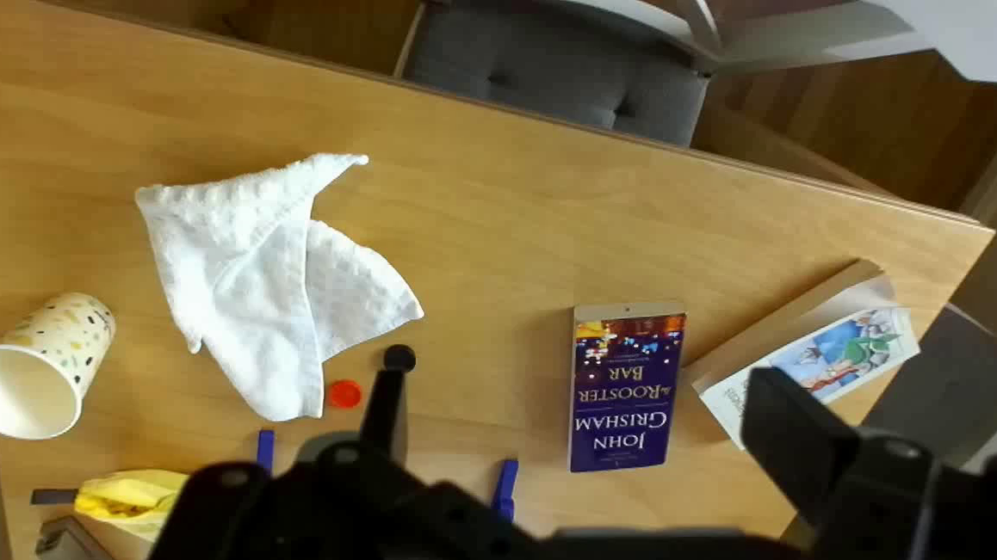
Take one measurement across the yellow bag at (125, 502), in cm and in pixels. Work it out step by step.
Real span ≈ 5.8 cm
Opposite edges: (116, 526), (138, 470)
Apparent span = √((138 − 116)² + (526 − 470)²) = 60 px
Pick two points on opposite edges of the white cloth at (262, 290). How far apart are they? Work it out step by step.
Real span ≈ 18.2 cm
Opposite edges: (175, 321), (375, 252)
Apparent span = √((375 − 175)² + (321 − 252)²) = 212 px
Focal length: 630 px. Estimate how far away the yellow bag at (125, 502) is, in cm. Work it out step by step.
Depth = focal length × real span ÷ apparent span = 630 × 5.8 ÷ 60 = 60.9 cm
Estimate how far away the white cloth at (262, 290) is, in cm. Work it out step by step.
Depth = focal length × real span ÷ apparent span = 630 × 18.2 ÷ 212 = 54.1 cm
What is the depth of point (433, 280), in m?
0.579
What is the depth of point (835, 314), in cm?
59.1
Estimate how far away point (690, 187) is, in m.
0.546
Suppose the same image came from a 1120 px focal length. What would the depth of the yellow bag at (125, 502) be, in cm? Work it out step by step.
Depth = focal length × real span ÷ apparent span = 1120 × 5.8 ÷ 60 = 108.3 cm
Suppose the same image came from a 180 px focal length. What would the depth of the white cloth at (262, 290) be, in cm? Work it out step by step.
Depth = focal length × real span ÷ apparent span = 180 × 18.2 ÷ 212 = 15.5 cm
